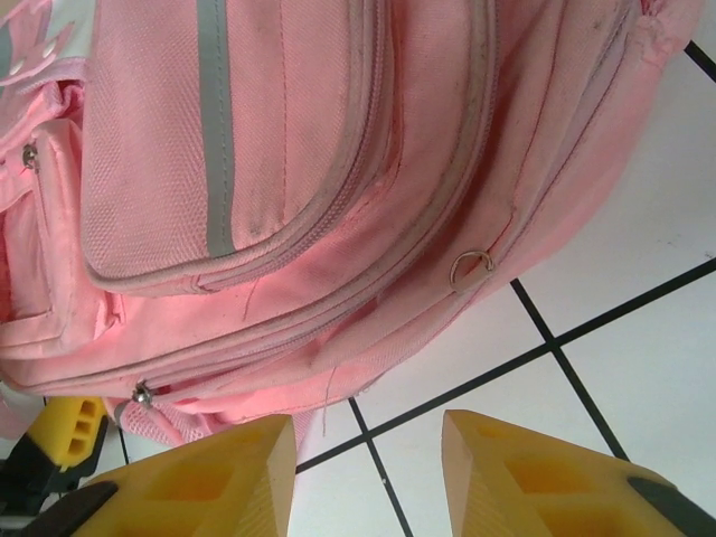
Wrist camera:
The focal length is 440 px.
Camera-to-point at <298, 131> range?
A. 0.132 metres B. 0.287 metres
A
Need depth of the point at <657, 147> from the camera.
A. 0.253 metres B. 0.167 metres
B
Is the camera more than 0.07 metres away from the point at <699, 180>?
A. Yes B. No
A
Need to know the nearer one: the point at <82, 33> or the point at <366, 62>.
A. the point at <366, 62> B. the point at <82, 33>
A
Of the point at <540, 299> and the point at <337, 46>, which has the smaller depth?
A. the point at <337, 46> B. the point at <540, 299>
A
